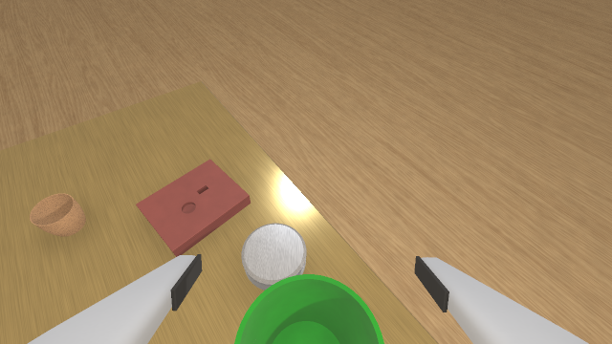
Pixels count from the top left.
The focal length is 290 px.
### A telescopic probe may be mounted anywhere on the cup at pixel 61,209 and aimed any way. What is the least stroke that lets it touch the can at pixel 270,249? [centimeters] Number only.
24.2

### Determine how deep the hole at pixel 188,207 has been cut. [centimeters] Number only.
0.6

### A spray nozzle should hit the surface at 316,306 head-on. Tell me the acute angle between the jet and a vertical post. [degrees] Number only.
78

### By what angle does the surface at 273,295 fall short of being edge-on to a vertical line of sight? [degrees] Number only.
6

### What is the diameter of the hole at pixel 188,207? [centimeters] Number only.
2.0

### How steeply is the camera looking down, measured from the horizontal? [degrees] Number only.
51

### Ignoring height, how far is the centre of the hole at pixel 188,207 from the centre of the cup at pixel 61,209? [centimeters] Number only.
17.6

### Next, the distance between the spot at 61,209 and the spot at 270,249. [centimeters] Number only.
32.3

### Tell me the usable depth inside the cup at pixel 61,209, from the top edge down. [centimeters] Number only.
4.1

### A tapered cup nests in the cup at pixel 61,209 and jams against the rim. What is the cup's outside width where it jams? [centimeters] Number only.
5.0

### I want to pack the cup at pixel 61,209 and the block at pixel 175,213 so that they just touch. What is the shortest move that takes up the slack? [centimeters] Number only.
7.2

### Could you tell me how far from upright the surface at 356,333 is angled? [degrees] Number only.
10

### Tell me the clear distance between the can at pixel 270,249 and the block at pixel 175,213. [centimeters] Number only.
5.6

